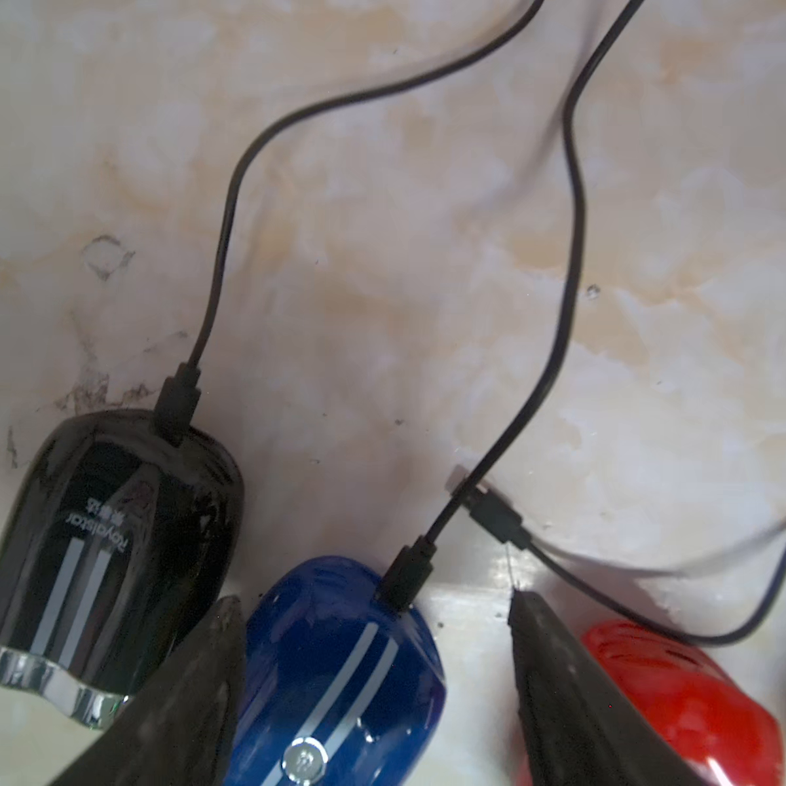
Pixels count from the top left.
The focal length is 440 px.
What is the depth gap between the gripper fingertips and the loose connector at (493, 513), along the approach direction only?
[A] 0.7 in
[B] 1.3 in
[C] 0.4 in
[B] 1.3 in
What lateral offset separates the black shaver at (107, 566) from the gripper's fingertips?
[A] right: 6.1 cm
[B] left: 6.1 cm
[B] left: 6.1 cm
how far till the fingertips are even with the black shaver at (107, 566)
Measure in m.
0.010 m
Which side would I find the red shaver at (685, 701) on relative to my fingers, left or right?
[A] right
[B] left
[A] right
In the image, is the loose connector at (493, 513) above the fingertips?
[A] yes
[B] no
[A] yes
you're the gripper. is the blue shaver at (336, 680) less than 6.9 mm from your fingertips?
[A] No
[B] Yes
[A] No
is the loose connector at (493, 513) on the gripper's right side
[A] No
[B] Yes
[B] Yes
